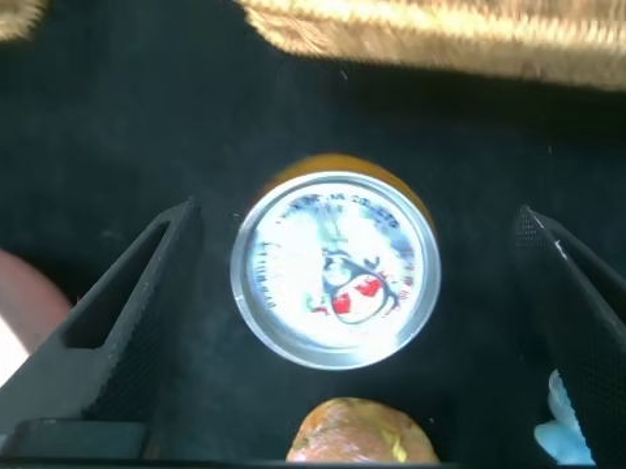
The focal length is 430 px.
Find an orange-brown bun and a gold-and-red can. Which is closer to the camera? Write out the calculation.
Orange-brown bun: pixel (354, 437), depth: about 20.0 cm
Gold-and-red can: pixel (337, 267), depth: about 12.8 cm
Depths: 12.8 < 20.0
Answer: gold-and-red can
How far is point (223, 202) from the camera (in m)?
0.210
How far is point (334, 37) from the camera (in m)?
0.164
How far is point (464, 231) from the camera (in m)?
0.205
